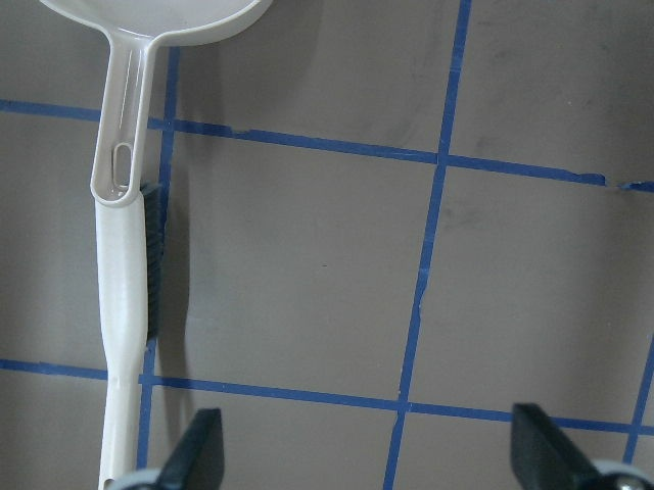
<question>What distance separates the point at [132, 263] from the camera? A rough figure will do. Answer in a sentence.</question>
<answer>I'd say 38 centimetres.</answer>
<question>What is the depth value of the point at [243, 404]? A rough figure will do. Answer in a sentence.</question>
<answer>That's 45 centimetres.</answer>
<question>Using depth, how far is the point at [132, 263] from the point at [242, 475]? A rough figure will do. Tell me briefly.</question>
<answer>~24 centimetres</answer>
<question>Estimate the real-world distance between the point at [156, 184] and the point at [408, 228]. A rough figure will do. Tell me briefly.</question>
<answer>About 23 centimetres.</answer>
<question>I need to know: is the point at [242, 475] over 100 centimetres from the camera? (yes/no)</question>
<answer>no</answer>
